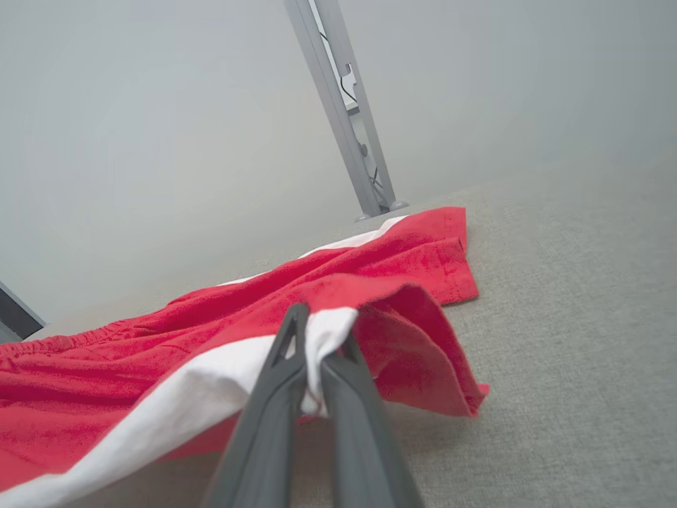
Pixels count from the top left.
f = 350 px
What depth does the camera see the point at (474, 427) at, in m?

0.171 m

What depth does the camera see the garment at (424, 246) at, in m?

0.278 m

